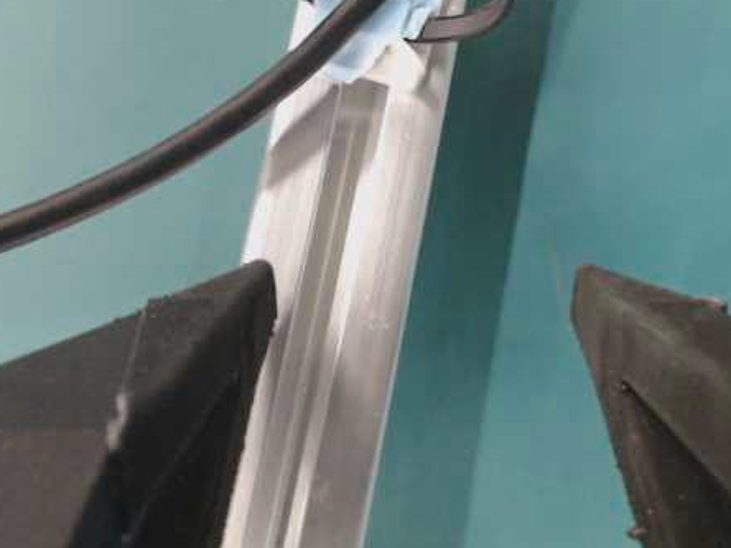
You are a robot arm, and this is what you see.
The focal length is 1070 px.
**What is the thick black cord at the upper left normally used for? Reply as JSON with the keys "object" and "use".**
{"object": "black cable", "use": "carrying electrical power or signals"}

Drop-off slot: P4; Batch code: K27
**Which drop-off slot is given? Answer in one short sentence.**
The drop-off slot is P4.

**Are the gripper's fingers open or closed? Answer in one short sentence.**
The gripper's fingers are open.

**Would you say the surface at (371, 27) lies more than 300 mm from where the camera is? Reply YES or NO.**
NO

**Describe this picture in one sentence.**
Two dark gripper fingers are open in front of a silver metal rail with a lengthwise groove, with a black cable crossing the upper left and a teal background behind.

